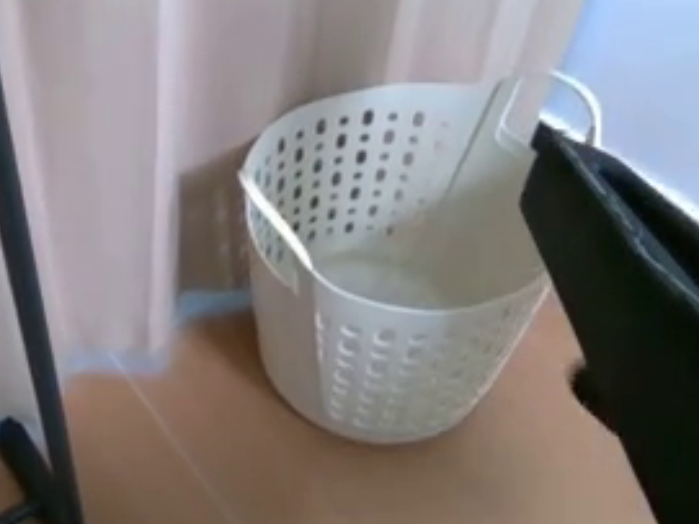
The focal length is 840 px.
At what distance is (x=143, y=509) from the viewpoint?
41.15 inches

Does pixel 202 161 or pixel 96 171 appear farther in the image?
pixel 202 161

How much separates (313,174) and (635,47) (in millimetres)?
524

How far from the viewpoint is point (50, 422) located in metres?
0.751

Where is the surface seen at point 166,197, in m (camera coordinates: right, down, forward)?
(-0.213, -0.075, 0.969)

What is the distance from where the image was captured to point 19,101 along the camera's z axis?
2.648 feet

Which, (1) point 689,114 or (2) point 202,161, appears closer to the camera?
(2) point 202,161

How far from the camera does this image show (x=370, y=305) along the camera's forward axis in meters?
0.885

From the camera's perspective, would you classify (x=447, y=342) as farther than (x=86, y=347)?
No

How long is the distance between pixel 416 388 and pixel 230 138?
36.7 cm

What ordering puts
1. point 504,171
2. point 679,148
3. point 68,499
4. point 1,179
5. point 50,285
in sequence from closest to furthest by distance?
point 1,179 < point 68,499 < point 50,285 < point 504,171 < point 679,148

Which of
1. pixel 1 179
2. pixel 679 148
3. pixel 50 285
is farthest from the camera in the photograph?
pixel 679 148

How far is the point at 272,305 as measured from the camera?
3.364 feet

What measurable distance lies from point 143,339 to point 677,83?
33.24 inches

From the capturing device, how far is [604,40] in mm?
1371

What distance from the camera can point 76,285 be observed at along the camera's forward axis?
3.436 ft

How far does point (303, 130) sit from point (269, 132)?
0.079 m

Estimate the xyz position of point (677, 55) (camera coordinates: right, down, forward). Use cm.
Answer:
(45.1, -29.6, 130.4)

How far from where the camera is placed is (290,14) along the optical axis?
94.5cm

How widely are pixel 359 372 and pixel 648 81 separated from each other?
0.679 metres

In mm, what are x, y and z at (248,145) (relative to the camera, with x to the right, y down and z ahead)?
(-127, -147, 1058)

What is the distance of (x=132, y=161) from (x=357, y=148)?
1.285 feet

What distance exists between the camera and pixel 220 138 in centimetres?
102.8
